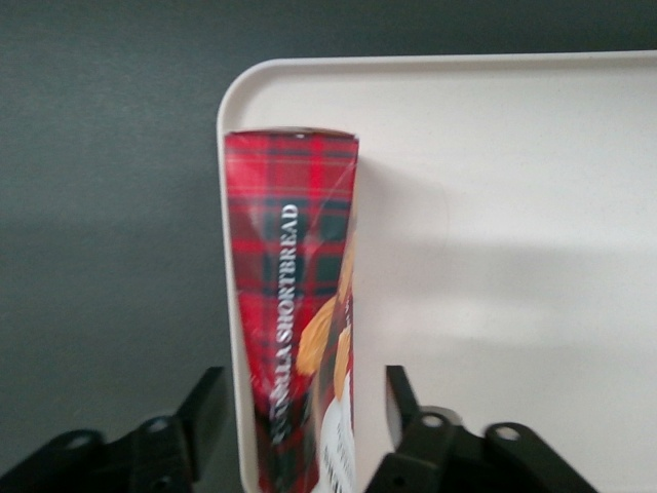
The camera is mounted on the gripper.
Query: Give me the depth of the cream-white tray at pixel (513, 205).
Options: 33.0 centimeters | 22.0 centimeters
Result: 22.0 centimeters
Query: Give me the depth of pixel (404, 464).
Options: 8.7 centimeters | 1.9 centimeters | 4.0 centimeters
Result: 8.7 centimeters
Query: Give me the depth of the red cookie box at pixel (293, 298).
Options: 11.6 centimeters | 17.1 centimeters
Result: 11.6 centimeters
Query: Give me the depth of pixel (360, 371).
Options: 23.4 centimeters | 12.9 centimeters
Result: 23.4 centimeters
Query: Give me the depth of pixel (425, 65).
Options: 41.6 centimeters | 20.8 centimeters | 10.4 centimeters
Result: 20.8 centimeters
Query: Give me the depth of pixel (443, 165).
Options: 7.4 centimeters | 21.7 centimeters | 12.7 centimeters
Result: 21.7 centimeters
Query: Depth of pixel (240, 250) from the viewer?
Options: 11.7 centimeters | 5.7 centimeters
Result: 11.7 centimeters
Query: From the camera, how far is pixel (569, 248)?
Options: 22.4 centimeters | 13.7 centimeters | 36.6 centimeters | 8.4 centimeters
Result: 22.4 centimeters
